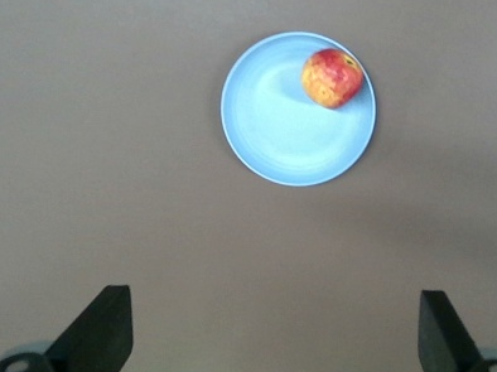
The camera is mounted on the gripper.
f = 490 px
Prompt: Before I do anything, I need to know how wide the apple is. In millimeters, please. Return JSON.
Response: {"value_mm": 69}

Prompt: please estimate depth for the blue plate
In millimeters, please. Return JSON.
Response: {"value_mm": 654}

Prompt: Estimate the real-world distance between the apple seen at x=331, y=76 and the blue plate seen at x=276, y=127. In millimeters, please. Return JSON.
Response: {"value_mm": 123}

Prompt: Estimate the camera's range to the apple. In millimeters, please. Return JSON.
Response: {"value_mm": 571}

